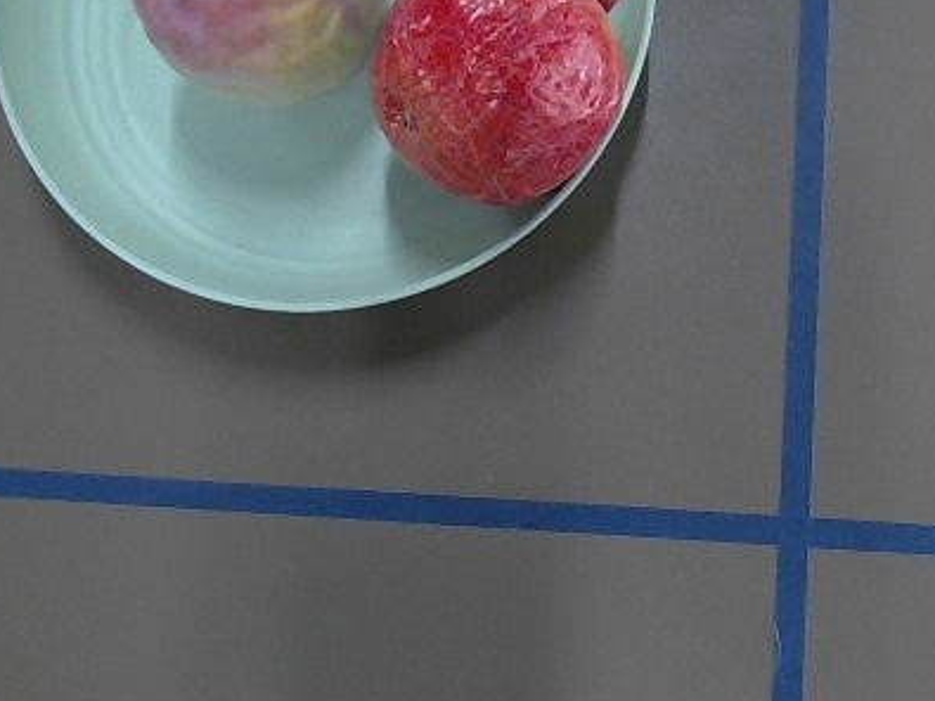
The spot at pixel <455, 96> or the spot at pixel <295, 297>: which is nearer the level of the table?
The spot at pixel <295, 297>.
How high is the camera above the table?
0.377 m.
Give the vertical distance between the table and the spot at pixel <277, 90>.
0.048 m.
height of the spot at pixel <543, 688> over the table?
0.000 m.
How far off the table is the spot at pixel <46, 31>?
0.017 m.
